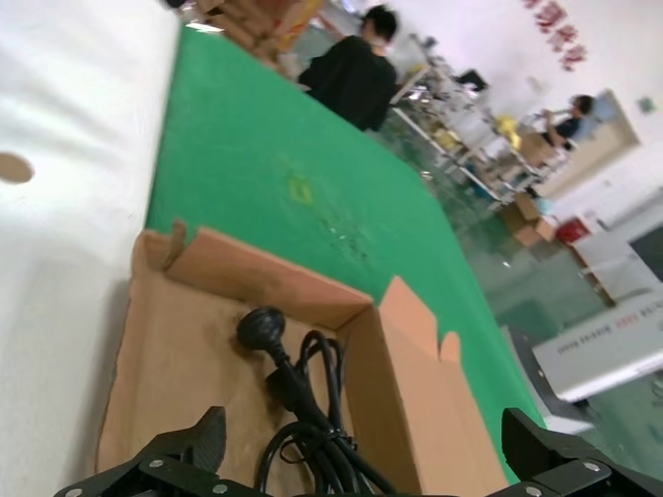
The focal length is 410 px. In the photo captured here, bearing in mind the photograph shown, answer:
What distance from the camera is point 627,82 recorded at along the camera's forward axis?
4991mm

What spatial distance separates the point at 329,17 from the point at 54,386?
14.416 ft

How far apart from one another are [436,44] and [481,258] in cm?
253.8

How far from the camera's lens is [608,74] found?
4914 mm

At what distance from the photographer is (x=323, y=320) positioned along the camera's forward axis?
0.373 m

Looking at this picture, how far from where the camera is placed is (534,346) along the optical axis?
2325mm

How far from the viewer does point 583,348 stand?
206.6 centimetres

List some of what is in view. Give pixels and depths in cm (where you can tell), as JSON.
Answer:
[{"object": "box floor", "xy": [177, 353], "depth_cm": 26.4}, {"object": "cord", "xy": [301, 393]}]

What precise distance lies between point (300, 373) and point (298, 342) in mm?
60

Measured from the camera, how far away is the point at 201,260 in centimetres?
28.5

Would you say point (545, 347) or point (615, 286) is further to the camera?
point (615, 286)

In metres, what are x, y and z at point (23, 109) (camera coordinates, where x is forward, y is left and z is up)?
(0.305, 0.236, 0.108)

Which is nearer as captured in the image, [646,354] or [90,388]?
[90,388]

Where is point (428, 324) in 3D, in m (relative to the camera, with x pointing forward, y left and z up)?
(0.473, -0.110, -0.086)

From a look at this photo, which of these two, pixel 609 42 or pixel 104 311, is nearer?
pixel 104 311

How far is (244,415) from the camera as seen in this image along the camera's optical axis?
27.3cm

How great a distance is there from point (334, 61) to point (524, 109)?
4118 millimetres

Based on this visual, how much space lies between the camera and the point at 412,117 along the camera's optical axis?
4585 mm
